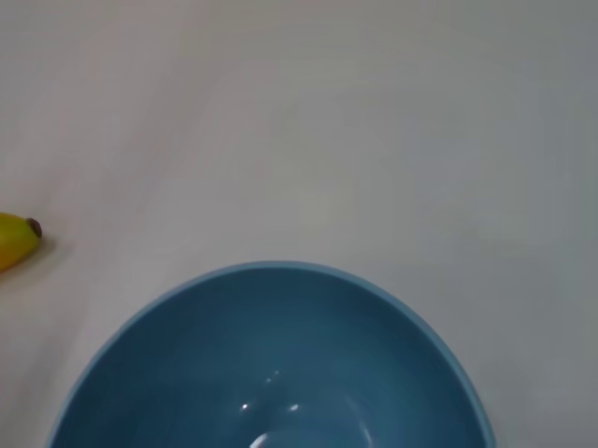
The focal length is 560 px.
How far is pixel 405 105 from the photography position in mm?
320

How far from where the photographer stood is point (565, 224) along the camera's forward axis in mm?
261

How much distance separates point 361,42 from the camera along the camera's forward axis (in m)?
0.35

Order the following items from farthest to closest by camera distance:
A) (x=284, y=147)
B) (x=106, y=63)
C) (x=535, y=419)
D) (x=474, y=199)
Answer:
(x=106, y=63), (x=284, y=147), (x=474, y=199), (x=535, y=419)

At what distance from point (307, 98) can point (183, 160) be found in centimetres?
8.4

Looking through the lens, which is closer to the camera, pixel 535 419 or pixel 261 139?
pixel 535 419

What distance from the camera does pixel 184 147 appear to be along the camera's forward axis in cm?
34.8

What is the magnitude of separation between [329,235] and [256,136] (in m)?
0.09

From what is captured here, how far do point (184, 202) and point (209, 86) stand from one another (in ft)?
0.29

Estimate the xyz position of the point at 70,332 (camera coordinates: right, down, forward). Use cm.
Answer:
(-12.5, 5.7, 30.3)

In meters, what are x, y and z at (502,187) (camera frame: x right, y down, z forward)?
(0.096, -0.019, 0.279)

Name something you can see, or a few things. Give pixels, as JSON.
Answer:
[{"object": "bowl", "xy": [280, 373]}]

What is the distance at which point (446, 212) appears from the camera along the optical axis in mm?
280

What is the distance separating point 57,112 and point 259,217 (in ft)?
0.61

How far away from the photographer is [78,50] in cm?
42.6

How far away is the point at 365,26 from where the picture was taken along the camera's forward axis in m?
0.36

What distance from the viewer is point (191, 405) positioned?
0.755 feet

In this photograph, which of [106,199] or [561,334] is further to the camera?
[106,199]
